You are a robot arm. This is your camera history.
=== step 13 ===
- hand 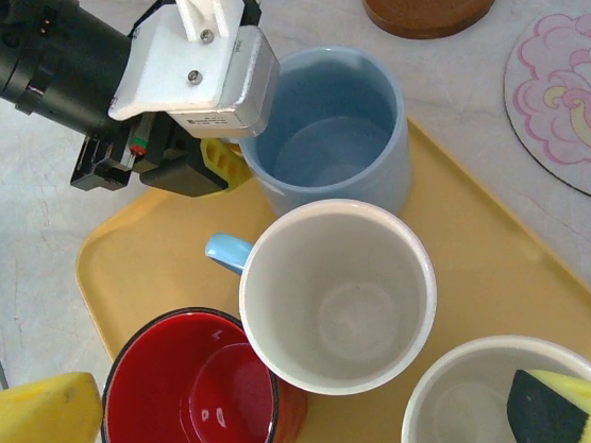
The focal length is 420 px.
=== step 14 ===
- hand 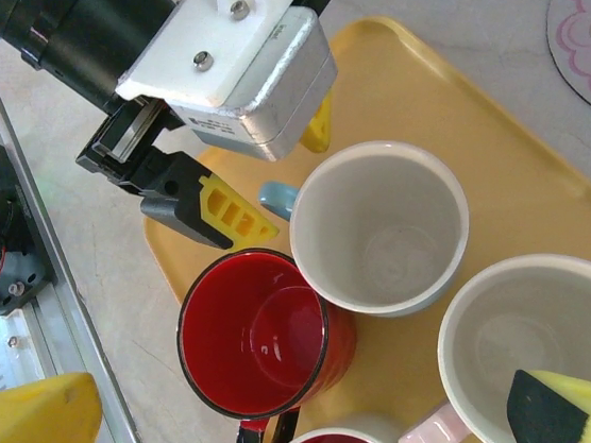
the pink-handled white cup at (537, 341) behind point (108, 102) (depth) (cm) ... 6.5
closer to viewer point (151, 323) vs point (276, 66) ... point (276, 66)
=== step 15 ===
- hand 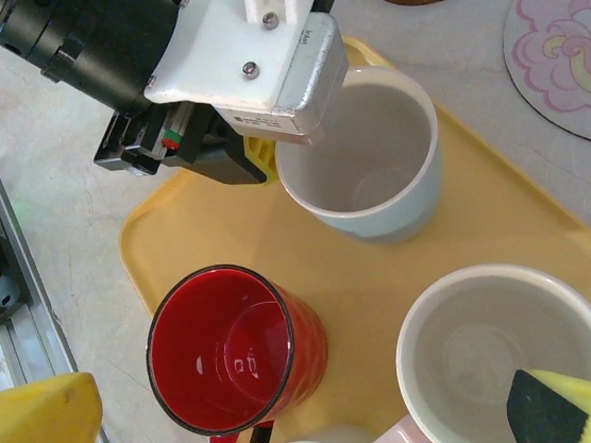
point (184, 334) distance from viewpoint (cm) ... 25.6
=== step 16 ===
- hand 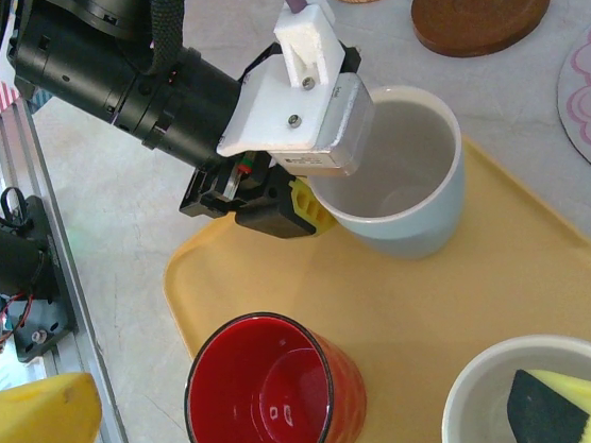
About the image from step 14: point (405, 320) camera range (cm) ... 27.4
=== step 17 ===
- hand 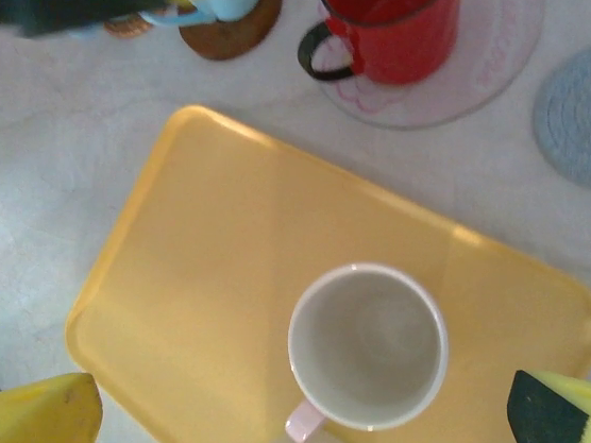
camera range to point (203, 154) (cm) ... 38.6
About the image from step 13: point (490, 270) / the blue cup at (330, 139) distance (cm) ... 13.6
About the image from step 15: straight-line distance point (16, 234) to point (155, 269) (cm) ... 18.1
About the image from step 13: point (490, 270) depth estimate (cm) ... 25.8
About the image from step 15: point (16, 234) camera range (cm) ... 42.1
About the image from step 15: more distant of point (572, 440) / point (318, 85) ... point (318, 85)
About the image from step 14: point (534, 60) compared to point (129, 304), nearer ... point (534, 60)
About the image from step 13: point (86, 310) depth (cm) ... 31.8
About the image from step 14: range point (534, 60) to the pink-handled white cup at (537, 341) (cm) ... 19.4
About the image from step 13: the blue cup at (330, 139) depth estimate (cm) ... 29.5
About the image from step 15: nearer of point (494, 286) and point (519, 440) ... point (519, 440)
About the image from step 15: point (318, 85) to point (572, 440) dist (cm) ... 11.6
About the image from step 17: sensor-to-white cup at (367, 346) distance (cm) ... 29.8
